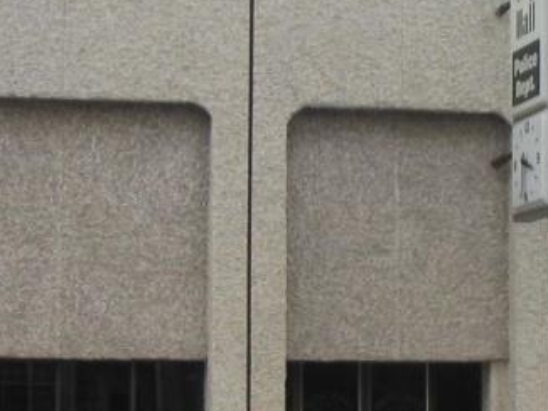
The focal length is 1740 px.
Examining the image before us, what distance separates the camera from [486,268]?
1761cm

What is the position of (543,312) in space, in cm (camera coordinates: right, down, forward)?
(271, 108, 1738)

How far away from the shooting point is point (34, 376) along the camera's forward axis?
17.2m

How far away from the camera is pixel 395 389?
18.3 metres

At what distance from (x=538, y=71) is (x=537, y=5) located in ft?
2.07

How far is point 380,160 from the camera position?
17.6 metres

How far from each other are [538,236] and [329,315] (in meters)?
2.26

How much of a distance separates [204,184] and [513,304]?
332 centimetres

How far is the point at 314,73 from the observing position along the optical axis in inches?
677

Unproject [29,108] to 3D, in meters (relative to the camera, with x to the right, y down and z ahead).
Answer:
(-2.38, -0.94, 17.05)

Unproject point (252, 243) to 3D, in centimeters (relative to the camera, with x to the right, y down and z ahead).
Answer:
(-21, 37, 1690)

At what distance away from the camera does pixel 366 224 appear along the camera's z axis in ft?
57.5

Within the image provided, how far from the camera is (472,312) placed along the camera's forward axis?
17543mm

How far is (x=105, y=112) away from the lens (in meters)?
17.2

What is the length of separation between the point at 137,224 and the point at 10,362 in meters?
1.85

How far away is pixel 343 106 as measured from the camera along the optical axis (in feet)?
56.6

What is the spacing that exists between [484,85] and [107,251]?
4136 millimetres

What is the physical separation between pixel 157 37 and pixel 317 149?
1.97 metres
